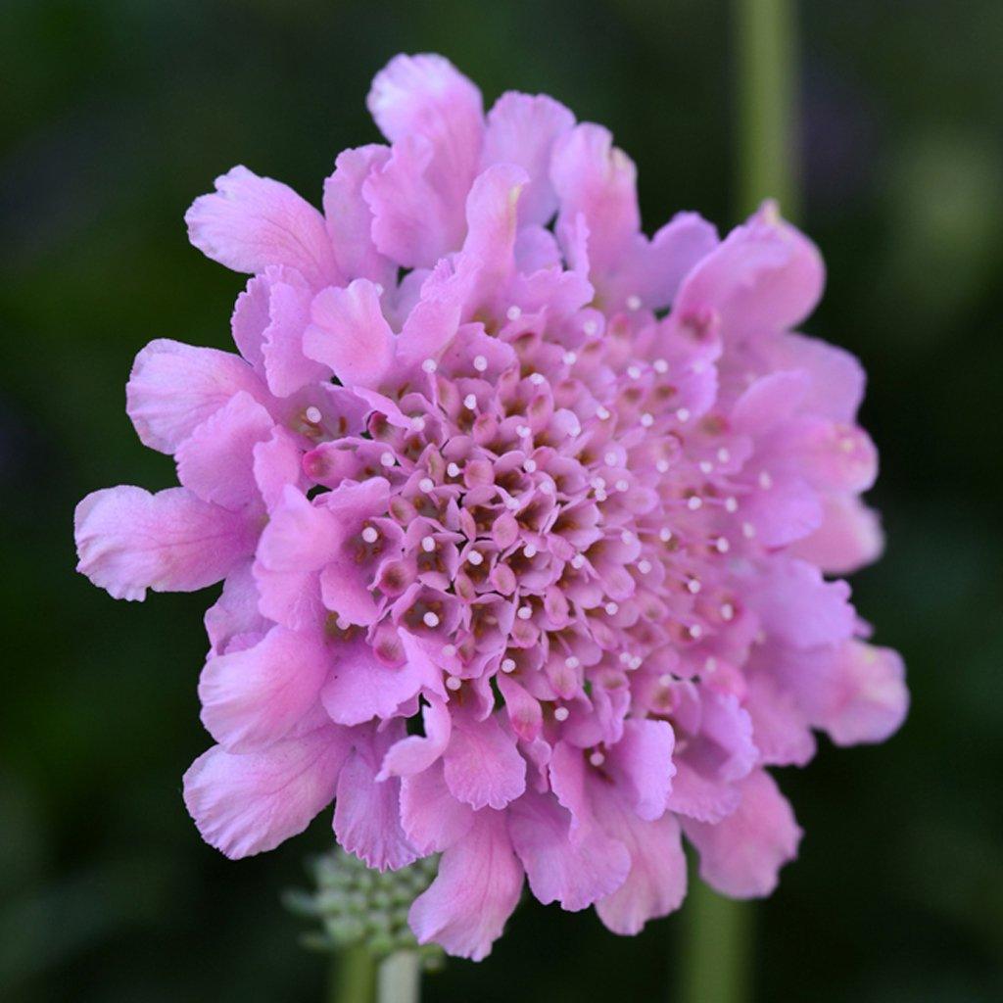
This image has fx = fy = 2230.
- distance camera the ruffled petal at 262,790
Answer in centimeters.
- 12.8 cm, roughly.
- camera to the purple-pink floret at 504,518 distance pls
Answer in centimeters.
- It's about 13.4 cm away.
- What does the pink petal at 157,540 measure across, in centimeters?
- The pink petal at 157,540: about 0.6 cm.
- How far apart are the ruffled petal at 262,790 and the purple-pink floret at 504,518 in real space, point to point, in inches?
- 0.8 in or so.
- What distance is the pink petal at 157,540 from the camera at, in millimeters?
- Somewhere near 128 mm.
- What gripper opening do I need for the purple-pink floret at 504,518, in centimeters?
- That'd be about 5.4 cm.
